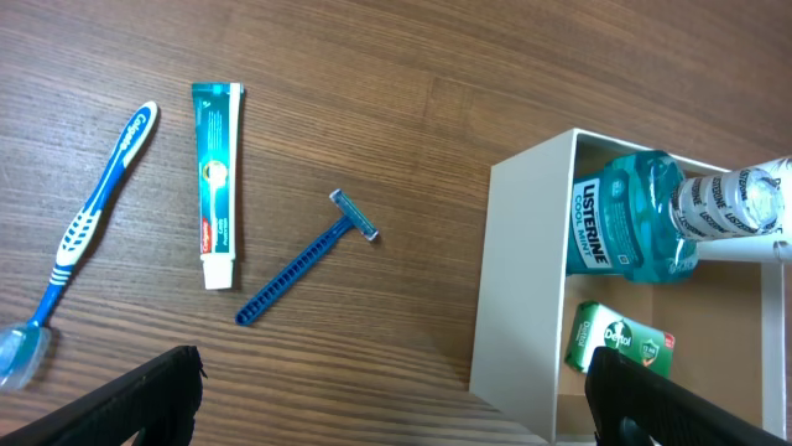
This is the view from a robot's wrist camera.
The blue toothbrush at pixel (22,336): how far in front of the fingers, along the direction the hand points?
4.0 inches
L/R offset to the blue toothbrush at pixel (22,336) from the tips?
8.3 inches left
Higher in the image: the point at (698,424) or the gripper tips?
the gripper tips
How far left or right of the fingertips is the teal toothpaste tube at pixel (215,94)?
4.9 inches left
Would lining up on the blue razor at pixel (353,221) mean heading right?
no
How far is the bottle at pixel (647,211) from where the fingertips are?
7.4 inches
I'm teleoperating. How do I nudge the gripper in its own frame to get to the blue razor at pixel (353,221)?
1.2 inches left, then 2.1 inches down, then 7.5 inches forward
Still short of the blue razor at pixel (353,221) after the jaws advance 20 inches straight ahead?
no
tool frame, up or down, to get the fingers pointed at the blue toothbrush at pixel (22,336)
down
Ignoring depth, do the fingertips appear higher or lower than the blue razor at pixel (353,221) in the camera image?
lower
